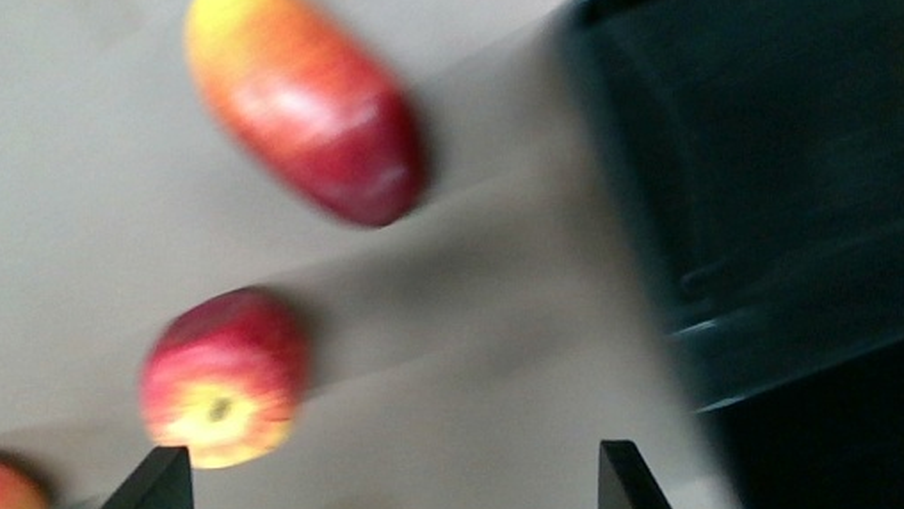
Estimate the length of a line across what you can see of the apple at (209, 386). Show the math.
Real span ≈ 7.3 cm
Edges: (141, 409), (310, 353)
Apparent span = √((310 − 141)² + (409 − 353)²) = 178 px
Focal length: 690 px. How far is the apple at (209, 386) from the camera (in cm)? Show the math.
Depth = focal length × real span / apparent span = 690 × 7.3 / 178 = 28.3 cm
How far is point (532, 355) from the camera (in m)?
0.35
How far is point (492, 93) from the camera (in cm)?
31.1
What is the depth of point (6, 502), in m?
0.32
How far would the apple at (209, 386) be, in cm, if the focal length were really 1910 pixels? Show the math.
Depth = focal length × real span / apparent span = 1910 × 7.3 / 178 = 78.3 cm
